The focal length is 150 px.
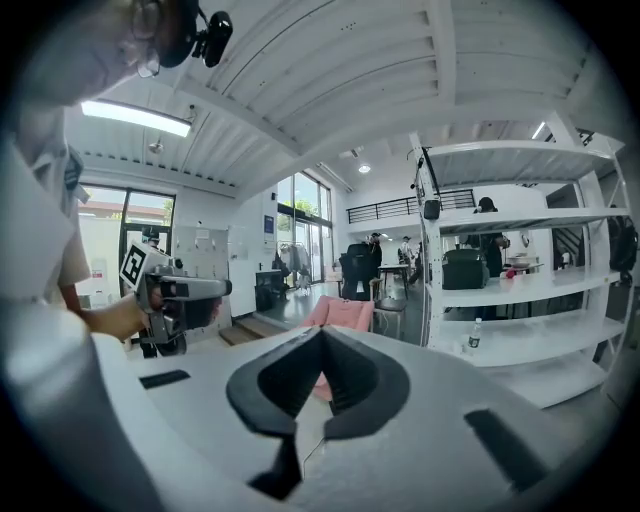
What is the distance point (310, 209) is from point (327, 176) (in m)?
1.756

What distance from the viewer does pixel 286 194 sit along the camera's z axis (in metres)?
4.762

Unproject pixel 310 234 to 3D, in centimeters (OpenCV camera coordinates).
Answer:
(-39.4, -69.1, 572.5)

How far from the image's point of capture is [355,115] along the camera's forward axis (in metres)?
1.385

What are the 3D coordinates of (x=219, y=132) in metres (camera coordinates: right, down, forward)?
(-1.301, -1.544, 1.414)

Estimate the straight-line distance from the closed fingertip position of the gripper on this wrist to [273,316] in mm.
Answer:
2867

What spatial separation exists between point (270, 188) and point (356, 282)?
346.3cm

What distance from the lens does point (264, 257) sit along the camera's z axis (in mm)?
3587

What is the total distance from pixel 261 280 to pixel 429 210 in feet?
10.778

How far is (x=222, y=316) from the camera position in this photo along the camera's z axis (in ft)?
7.502

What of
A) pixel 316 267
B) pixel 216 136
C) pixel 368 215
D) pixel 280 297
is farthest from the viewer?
pixel 368 215

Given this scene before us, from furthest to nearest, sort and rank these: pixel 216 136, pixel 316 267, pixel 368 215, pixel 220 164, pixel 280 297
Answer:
pixel 368 215 → pixel 316 267 → pixel 280 297 → pixel 220 164 → pixel 216 136

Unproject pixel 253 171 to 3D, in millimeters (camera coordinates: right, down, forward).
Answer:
(-1248, -1505, 2472)

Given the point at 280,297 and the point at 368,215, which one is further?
the point at 368,215

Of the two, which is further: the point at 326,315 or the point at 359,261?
the point at 359,261

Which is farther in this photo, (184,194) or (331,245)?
(331,245)

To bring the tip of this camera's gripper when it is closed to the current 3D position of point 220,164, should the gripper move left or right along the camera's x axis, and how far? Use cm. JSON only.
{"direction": "left", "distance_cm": 170.1}

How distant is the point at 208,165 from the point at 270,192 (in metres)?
1.969

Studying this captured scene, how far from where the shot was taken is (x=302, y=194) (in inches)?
216.90

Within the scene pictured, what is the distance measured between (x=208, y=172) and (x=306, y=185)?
4018 mm

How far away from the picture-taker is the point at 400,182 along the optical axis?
5901 millimetres

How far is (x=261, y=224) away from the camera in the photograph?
3.611 m

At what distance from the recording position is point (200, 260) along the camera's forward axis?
2.080m

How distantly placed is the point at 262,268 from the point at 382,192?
606.7cm

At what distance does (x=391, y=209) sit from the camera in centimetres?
648.5

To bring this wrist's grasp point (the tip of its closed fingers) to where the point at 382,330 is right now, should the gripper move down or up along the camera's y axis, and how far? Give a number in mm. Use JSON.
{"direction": "down", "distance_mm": 955}

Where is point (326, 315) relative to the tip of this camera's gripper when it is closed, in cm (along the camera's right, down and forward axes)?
(6.7, 61.4, 141.9)
